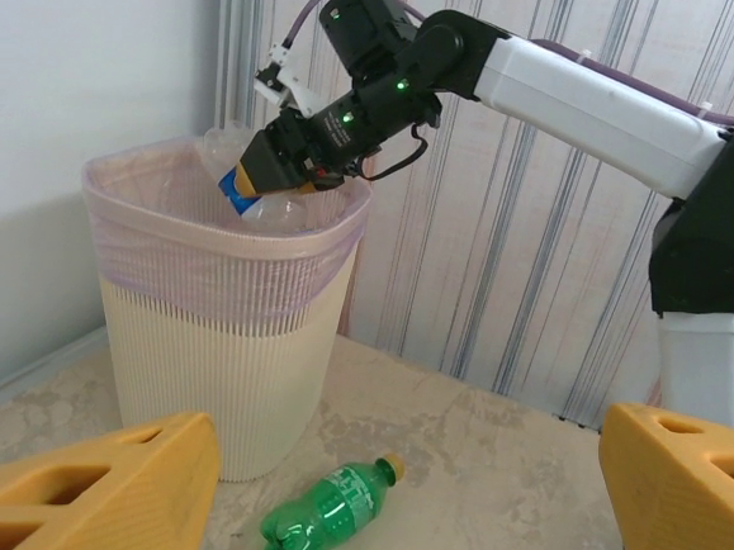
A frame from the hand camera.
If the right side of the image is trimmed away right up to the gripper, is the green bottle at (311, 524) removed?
No
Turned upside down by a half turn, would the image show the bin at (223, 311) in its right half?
Yes
